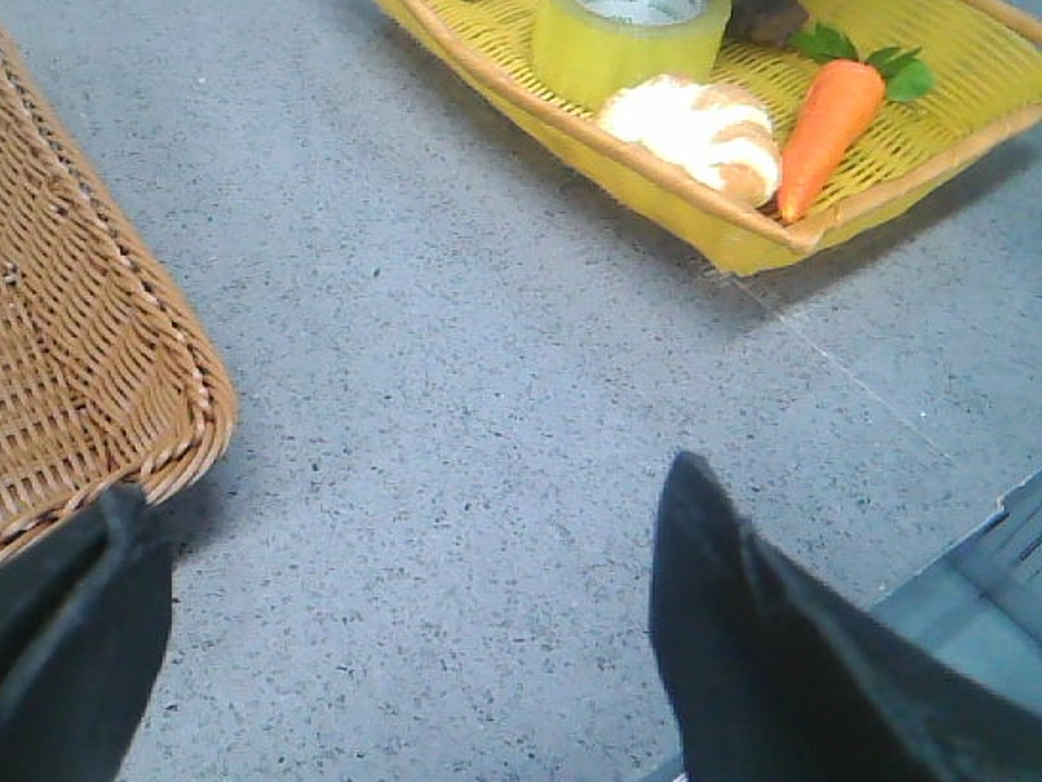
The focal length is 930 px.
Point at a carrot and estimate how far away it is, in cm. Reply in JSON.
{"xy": [848, 88], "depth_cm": 50.3}
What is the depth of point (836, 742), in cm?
7.7
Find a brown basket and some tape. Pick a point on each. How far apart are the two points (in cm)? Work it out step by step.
Brown basket: pixel (18, 365), depth ≈ 37.6 cm
Tape: pixel (619, 44), depth ≈ 51.2 cm
Difference across the image ≈ 31.8 cm
Depth difference = 51.2 − 37.6 = 13.6 cm
Distance = √(difference across the image² + depth difference²) = √(31.8² + 13.6²) = 34.6 cm
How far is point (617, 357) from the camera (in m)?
0.423
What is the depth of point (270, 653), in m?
0.317
